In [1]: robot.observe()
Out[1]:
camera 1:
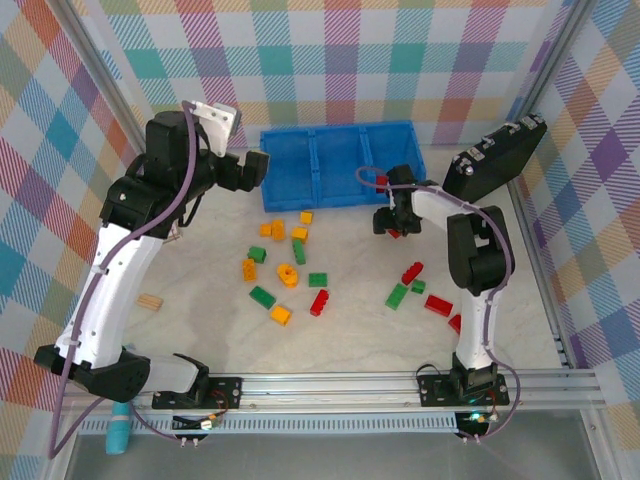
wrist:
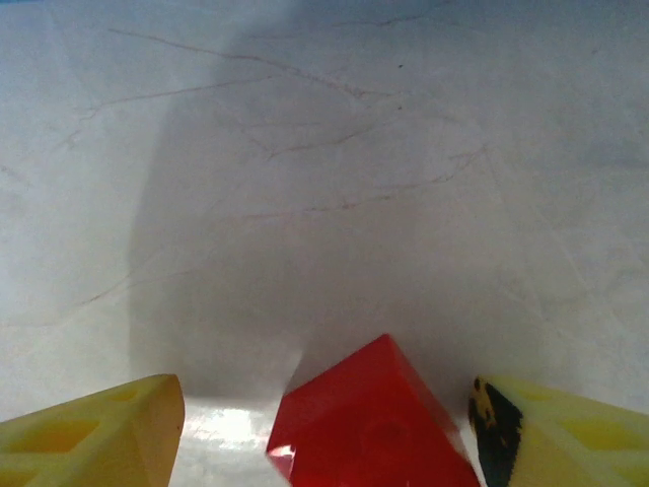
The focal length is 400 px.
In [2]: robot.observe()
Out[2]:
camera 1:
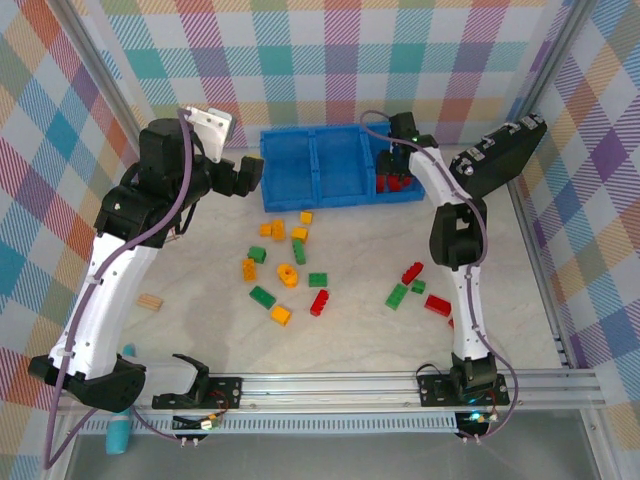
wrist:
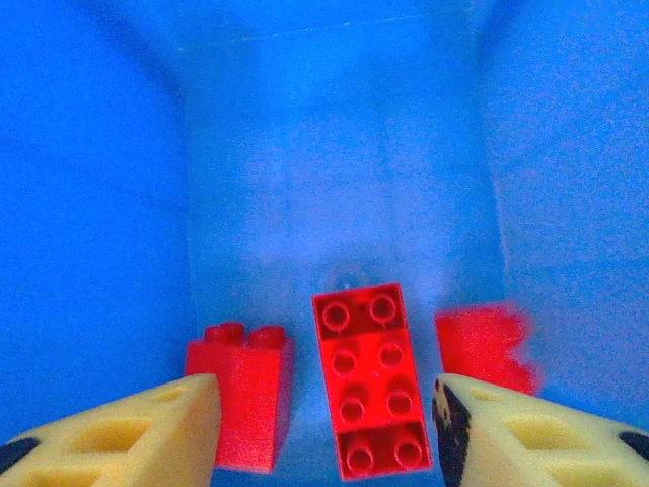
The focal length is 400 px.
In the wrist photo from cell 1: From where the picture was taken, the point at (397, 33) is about 80 mm away.
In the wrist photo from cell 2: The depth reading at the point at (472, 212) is 157 mm.
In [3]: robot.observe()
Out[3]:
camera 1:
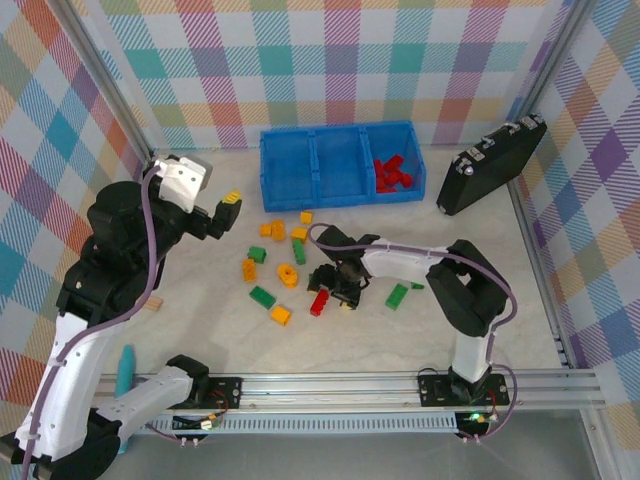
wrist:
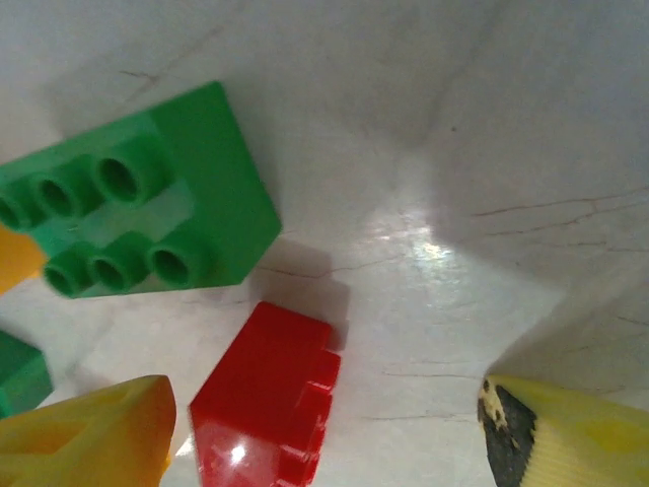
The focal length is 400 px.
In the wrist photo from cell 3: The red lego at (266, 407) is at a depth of 78 mm.
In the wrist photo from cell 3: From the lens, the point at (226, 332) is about 111 mm away.
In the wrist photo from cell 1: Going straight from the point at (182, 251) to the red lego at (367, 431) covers 56 mm.
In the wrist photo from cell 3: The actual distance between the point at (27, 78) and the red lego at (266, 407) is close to 86 mm.
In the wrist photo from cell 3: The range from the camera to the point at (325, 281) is 88 mm.
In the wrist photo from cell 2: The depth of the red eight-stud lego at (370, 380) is 135 mm.
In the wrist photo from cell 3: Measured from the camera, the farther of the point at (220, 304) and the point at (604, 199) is the point at (220, 304).
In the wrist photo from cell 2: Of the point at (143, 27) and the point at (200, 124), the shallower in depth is the point at (143, 27).
